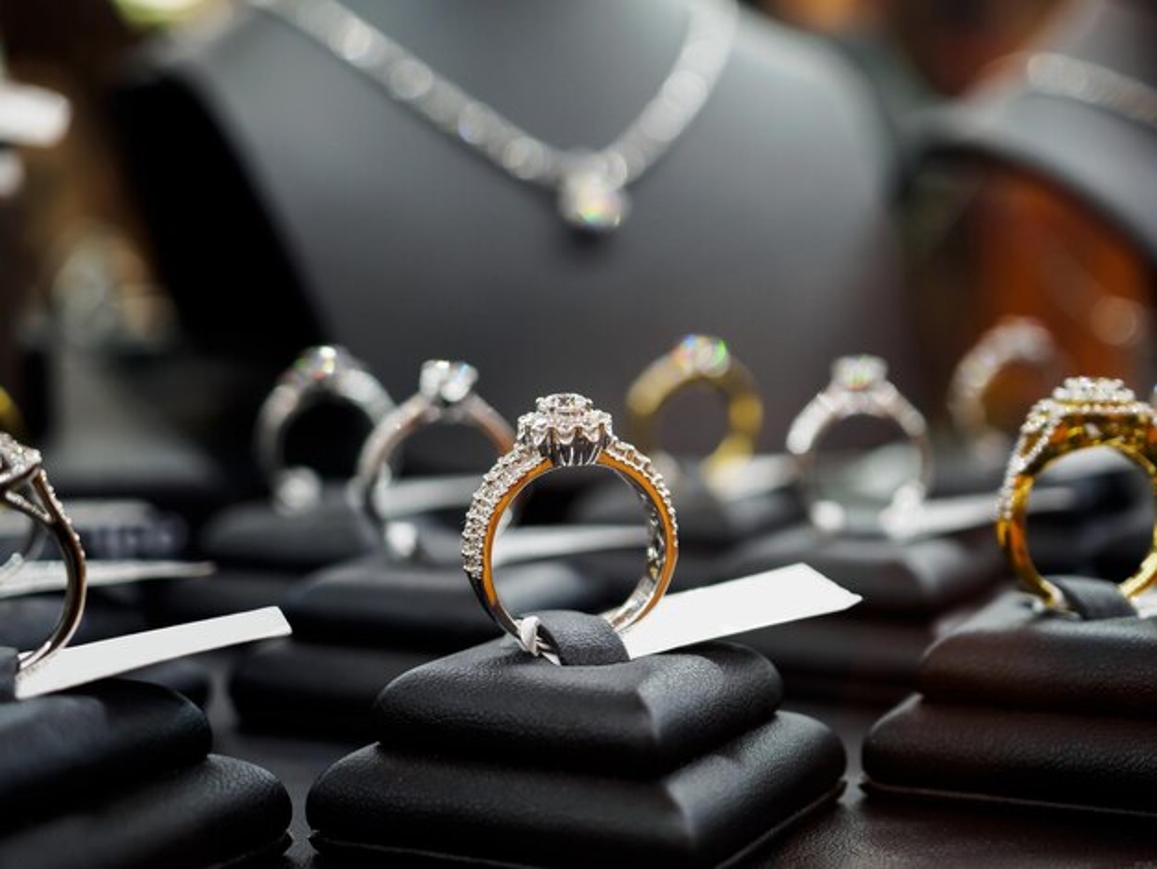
Input: What would you say the width of the necklace pendant is? Tell me briefly.
Output: About 1.3 centimeters.
Input: how wide would u say the blurred gold object at pixel (697, 372) is
Tell me briefly.
Output: 2.1 centimeters, roughly.
Input: How wide does the hand have to open to take the silver diamond ring at pixel (548, 453)? Tell me briefly.
Output: I'd put it at 2.2 centimeters.
Input: How long do you think the black leather cushion at pixel (577, 707) is? Tell me briefly.
Output: I'd say 4.1 centimeters.
Input: If I drew a straight line from the blurred gold object at pixel (697, 372) to the white price tag at pixel (148, 649), how long would it be? Tell me briefly.
Output: Roughly 14.4 centimeters in a straight line.
Input: What's farther from the viewpoint: the black leather cushion at pixel (577, 707) or the necklace pendant? Tell me briefly.
Output: Looks like the necklace pendant.
